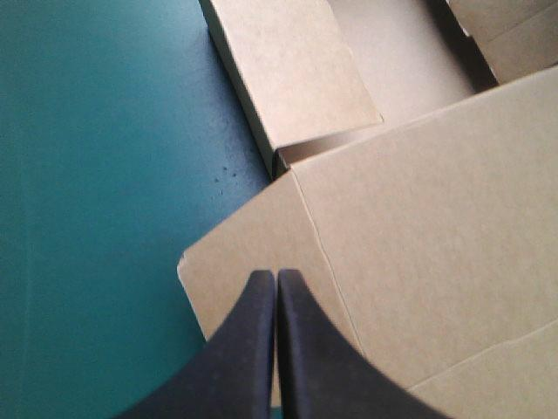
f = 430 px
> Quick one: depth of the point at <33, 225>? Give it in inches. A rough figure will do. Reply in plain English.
The point at <33, 225> sits 14 in from the camera.
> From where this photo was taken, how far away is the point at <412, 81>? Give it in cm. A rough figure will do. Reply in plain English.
From where the picture was taken, the point at <412, 81> is about 40 cm away.
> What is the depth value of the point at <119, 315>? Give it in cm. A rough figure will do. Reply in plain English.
The z-distance from the camera to the point at <119, 315> is 35 cm.
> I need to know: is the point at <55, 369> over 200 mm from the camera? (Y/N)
Y
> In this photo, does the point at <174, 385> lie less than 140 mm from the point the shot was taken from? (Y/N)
Y
